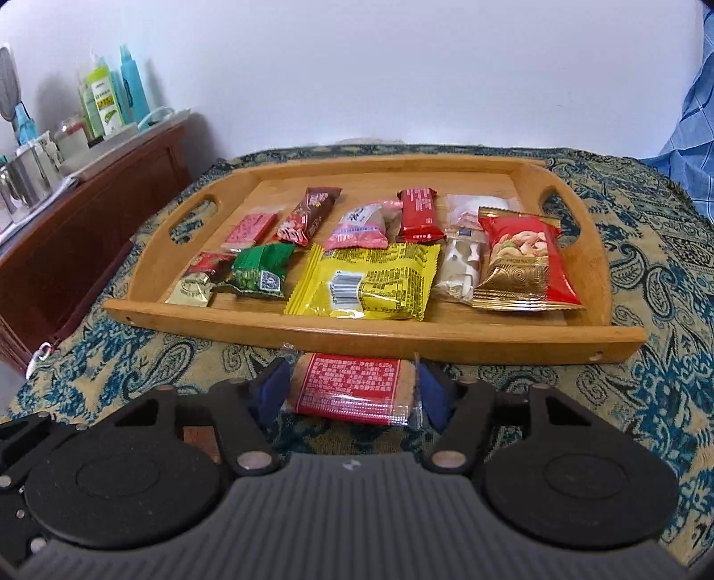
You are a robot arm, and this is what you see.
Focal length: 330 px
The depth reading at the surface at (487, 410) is 7.5 centimetres.
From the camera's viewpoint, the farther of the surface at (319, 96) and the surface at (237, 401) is the surface at (319, 96).
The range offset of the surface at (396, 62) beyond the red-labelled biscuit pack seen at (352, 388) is 28.8 centimetres.
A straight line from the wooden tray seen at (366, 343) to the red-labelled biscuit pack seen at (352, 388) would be 2.4 centimetres long.
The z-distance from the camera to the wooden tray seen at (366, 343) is 17.2 centimetres.
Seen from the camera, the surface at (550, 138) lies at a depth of 46.9 centimetres.
